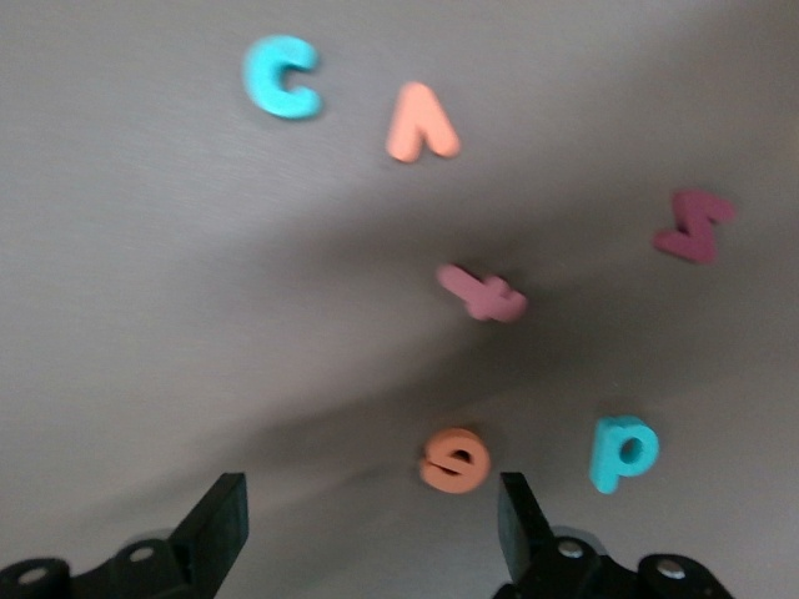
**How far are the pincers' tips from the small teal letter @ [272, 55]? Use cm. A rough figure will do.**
15

